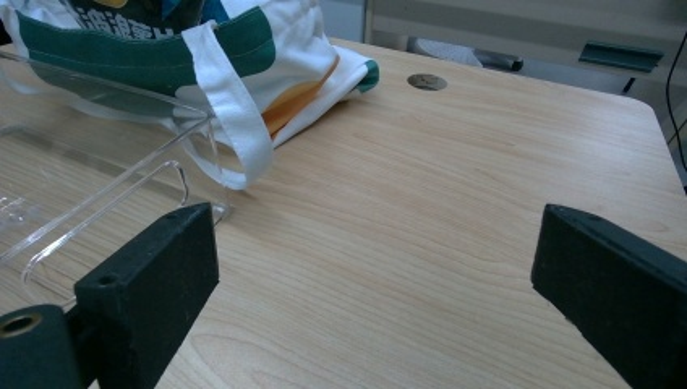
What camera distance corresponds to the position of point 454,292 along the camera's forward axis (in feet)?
0.69

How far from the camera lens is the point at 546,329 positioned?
193mm

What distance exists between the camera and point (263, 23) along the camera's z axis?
244 millimetres

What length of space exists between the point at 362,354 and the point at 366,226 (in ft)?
0.30

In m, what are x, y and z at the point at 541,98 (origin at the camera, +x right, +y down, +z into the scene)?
(0.235, -0.113, 0.413)

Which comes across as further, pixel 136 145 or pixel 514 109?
pixel 514 109

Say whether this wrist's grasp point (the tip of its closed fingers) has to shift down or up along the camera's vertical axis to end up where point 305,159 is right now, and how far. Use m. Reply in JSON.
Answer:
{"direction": "up", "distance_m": 0.036}

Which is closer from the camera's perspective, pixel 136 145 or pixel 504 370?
pixel 504 370

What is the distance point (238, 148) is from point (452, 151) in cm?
19.7

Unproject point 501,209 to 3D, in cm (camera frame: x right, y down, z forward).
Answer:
(12.0, 1.2, 26.6)

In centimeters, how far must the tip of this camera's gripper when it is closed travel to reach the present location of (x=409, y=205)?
16.0

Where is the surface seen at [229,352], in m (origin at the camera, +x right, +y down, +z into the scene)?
(-0.058, 0.081, 0.178)

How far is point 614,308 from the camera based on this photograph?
0.228 ft

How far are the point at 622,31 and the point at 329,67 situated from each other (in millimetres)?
1221

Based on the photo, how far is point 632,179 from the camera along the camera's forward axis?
0.983ft

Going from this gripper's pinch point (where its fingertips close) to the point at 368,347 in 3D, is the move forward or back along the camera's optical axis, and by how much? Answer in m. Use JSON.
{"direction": "forward", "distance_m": 0.071}

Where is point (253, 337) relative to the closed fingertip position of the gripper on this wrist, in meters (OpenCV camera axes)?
(-0.056, 0.069, 0.072)

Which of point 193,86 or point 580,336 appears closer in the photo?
point 580,336

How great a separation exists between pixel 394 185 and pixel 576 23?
48.20 inches

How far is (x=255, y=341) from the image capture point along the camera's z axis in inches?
7.23

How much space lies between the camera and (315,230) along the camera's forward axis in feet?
0.80

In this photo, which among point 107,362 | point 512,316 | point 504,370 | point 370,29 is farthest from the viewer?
point 370,29

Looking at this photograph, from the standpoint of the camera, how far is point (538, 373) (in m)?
0.17

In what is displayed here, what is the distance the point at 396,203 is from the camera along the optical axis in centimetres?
26.8

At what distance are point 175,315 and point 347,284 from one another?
5.74 inches

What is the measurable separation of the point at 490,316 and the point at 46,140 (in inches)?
15.36

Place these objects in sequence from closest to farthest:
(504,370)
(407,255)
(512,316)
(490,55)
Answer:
(504,370)
(512,316)
(407,255)
(490,55)
